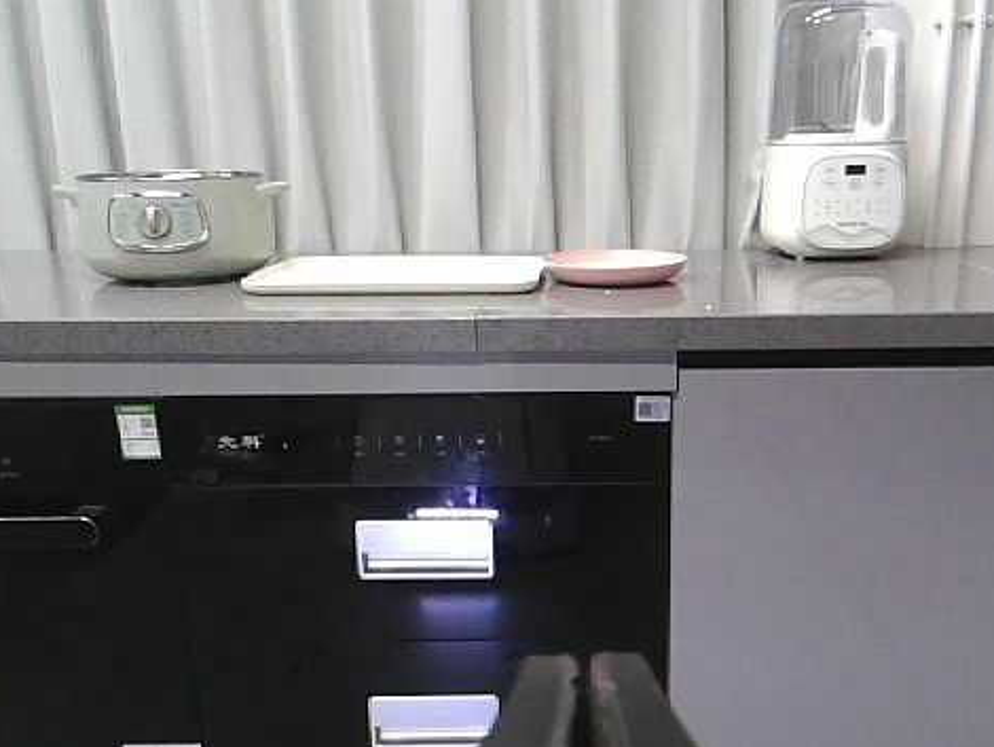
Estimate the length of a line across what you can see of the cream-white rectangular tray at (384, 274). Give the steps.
True size ≈ 38.2 cm
Edge pixels: (250, 274), (540, 274)
Size in pixels = 540 - 250 = 290 px
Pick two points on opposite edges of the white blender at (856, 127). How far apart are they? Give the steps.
True size ≈ 21.7 cm
Edge pixels: (771, 125), (904, 129)
Size in pixels = √((904 - 771)² + (129 - 125)²) = 133 px
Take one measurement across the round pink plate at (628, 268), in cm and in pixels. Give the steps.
True size ≈ 17.7 cm
Edge pixels: (546, 268), (682, 268)
Size in pixels = 682 - 546 = 136 px
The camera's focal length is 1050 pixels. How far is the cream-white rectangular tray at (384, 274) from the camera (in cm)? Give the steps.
Distance from the camera = focal length × true size / size in pixels = 1050 × 38.2 / 290 = 138.3 cm
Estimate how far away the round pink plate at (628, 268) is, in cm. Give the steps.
Distance from the camera = focal length × true size / size in pixels = 1050 × 17.7 / 136 = 136.7 cm
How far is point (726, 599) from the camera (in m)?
1.283
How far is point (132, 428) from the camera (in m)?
1.214
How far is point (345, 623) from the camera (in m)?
1.297
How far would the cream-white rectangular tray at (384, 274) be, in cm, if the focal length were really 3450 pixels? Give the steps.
Distance from the camera = focal length × true size / size in pixels = 3450 × 38.2 / 290 = 454.4 cm
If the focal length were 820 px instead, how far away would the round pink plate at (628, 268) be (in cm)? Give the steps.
Distance from the camera = focal length × true size / size in pixels = 820 × 17.7 / 136 = 106.7 cm
